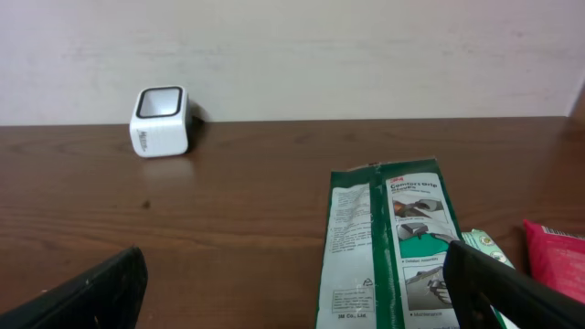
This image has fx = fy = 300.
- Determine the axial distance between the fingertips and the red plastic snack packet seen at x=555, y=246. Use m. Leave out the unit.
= 0.142
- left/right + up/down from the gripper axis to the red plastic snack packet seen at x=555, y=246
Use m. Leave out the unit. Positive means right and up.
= +0.240, -0.108
